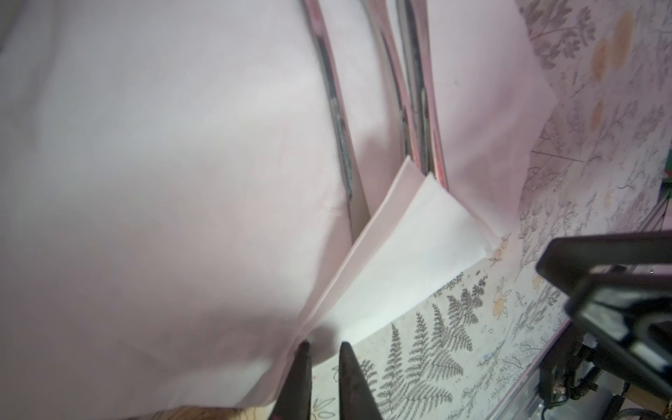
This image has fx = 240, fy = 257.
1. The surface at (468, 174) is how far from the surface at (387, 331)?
87 mm
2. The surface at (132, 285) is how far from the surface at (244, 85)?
59 mm
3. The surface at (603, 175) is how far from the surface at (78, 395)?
374 mm
